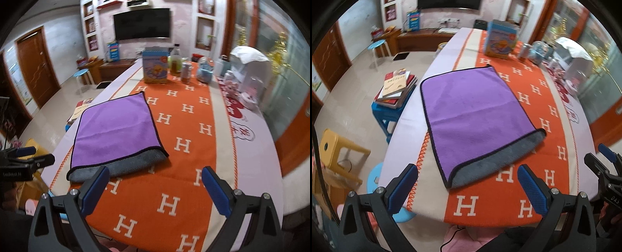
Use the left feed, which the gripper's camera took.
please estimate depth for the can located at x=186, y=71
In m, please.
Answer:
Relative to the camera, the can located at x=186, y=71 sits at a depth of 0.53 meters.
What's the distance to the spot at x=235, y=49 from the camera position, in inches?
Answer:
The spot at x=235, y=49 sits 21 inches from the camera.
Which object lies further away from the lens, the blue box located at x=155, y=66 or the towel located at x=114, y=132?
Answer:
Out of the blue box located at x=155, y=66 and the towel located at x=114, y=132, the one further from the camera is the blue box.
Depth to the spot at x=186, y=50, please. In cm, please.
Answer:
The spot at x=186, y=50 is at a depth of 174 centimeters.
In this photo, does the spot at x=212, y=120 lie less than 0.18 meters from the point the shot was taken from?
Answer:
No
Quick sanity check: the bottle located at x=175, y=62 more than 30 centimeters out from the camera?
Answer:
Yes
